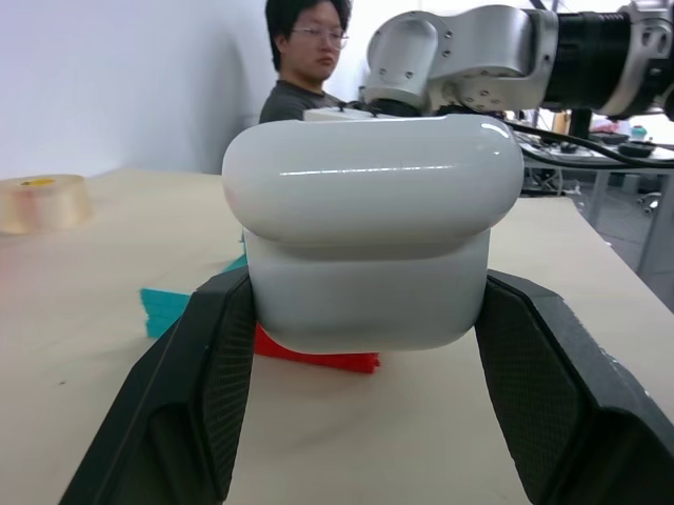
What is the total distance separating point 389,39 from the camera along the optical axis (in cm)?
26.0

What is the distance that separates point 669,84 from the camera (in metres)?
0.243

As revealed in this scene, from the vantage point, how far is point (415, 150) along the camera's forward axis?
0.243 ft

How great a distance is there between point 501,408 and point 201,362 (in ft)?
0.189

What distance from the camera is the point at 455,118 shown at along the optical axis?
8.0 cm

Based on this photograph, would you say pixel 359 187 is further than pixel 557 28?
No

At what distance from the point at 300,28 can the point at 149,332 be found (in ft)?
3.412

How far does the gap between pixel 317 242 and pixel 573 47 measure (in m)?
0.250

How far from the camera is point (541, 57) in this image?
24.3 cm

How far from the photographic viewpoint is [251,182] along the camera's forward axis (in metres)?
0.075

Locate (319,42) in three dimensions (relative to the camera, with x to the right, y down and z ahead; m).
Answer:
(-0.041, -0.568, 1.116)

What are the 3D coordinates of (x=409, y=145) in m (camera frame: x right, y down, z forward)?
(0.013, -0.019, 0.075)

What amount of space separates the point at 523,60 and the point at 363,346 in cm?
22.9

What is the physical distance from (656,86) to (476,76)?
0.108 meters

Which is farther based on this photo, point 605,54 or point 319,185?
point 605,54

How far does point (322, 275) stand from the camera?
82 mm

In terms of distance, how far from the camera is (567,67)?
24.7cm

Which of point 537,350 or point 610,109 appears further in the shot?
point 610,109

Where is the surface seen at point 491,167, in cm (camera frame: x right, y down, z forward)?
(2.7, -1.5, 7.2)

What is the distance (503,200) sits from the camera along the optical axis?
0.243 feet
